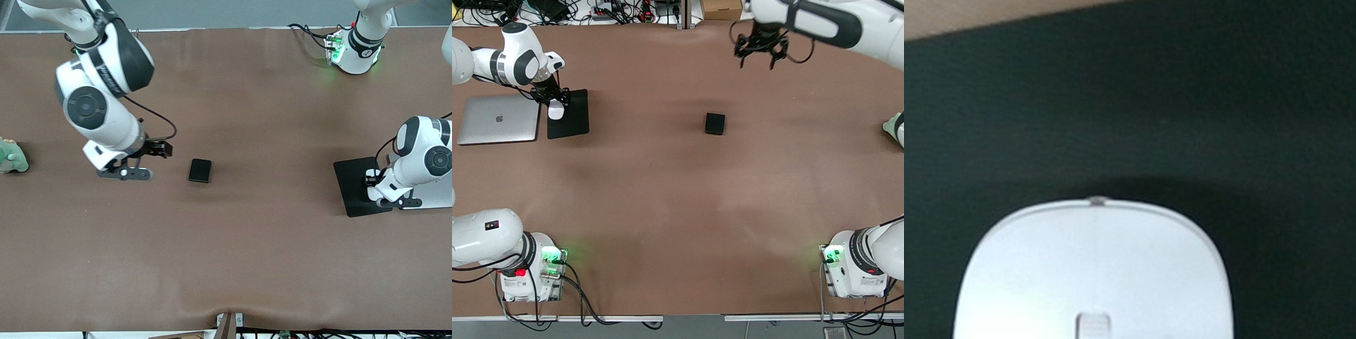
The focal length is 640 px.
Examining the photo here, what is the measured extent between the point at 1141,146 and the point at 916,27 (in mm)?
61

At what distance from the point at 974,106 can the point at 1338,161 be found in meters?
0.092

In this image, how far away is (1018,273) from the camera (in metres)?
0.125

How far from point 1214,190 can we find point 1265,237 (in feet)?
0.060

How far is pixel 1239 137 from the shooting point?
159 mm

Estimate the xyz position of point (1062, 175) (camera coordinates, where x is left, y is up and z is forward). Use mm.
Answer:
(17, -2, 163)

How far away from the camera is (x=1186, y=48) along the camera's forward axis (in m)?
0.155

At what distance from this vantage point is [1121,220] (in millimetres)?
126

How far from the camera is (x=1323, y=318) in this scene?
16.9cm

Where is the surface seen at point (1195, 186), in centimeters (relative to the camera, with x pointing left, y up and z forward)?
(-1.7, -0.4, 16.2)

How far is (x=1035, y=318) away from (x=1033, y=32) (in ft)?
0.228

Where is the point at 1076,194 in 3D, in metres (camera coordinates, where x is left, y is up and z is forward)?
(0.013, -0.007, 0.164)

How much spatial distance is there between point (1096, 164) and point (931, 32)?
0.051 meters

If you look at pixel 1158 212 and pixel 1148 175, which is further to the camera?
pixel 1148 175

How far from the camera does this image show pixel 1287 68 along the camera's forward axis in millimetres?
155

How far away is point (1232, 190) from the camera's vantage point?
162 millimetres

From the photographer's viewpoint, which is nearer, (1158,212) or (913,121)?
(1158,212)

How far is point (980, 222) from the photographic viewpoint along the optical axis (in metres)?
0.167

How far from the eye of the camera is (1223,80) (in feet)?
0.513

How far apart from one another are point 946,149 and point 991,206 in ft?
0.059
